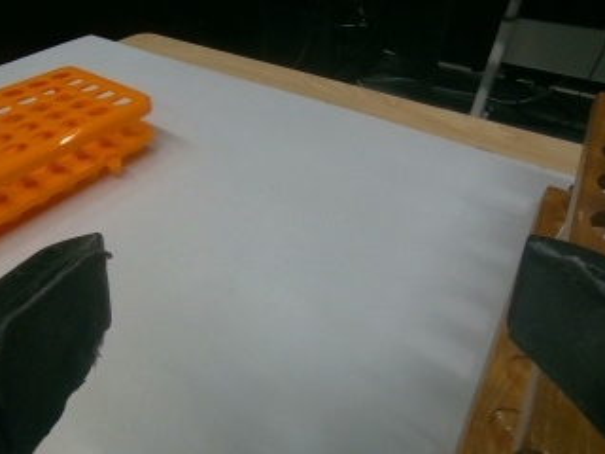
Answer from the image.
the surface at (84, 76) compared to the surface at (101, 384), nearer: the surface at (101, 384)
distance camera to the wooden rack seen at (604, 171): 19.5 centimeters
which nearer the surface at (348, 301) vs the surface at (560, 265): the surface at (560, 265)
estimated 3D distance, the surface at (348, 301) to the wooden rack seen at (604, 171): 13.6 centimeters
lens-to-surface at (118, 292) distance: 23.7 centimeters
the surface at (587, 424) vs the surface at (178, 161) closest: the surface at (587, 424)
distance from the surface at (101, 384) to the surface at (560, 265): 20.1 centimeters
line length the surface at (178, 161) to the surface at (118, 292): 14.0 centimeters
